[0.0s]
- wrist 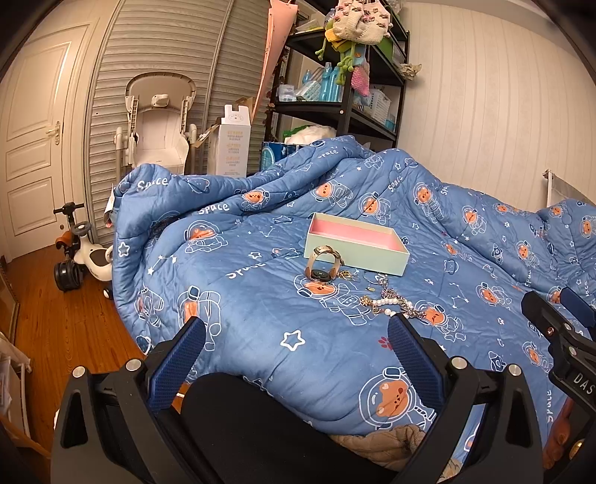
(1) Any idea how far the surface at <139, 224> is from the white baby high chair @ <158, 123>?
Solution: Around 47.5 in
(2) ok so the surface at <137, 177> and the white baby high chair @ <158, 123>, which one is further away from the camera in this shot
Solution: The white baby high chair @ <158, 123>
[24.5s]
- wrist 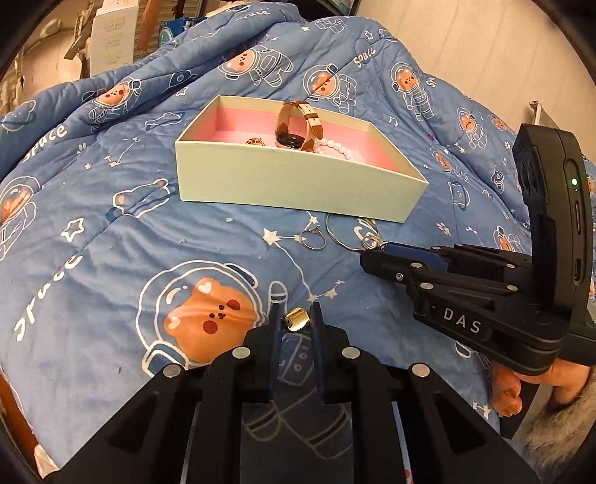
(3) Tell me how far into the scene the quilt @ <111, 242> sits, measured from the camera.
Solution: Around 4.3 in
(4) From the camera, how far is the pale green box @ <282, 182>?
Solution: Around 6.1 in
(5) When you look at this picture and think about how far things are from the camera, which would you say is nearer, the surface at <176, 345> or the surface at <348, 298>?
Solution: The surface at <176, 345>
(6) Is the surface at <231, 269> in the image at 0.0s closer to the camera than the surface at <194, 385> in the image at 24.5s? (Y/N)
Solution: N
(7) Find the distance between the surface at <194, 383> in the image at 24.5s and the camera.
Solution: Around 2.6 in
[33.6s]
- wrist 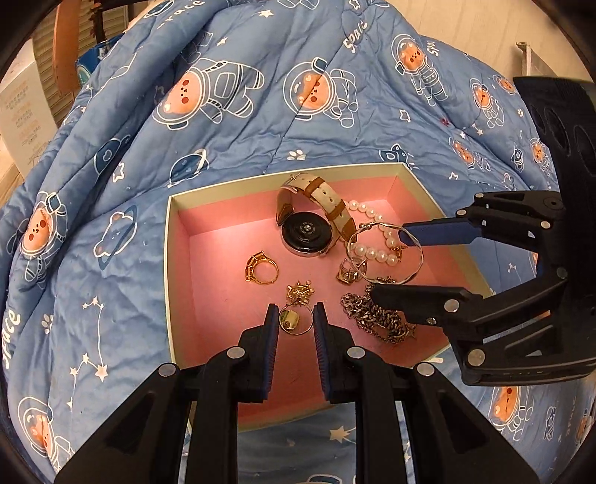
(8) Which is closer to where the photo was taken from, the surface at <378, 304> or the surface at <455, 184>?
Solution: The surface at <378, 304>
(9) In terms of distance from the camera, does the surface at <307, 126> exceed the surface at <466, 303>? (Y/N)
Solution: Y
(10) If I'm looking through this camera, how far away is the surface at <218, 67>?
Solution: Around 6.1 in
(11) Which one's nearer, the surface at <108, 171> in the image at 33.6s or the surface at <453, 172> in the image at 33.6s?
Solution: The surface at <108, 171> in the image at 33.6s
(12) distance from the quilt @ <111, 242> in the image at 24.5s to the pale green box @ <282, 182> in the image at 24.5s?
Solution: Around 4.9 in
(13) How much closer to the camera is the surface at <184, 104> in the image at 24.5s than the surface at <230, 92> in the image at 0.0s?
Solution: 45.6 in
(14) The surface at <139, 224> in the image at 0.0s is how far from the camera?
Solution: Around 13.9 in
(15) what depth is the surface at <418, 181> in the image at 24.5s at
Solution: Around 6.4 in
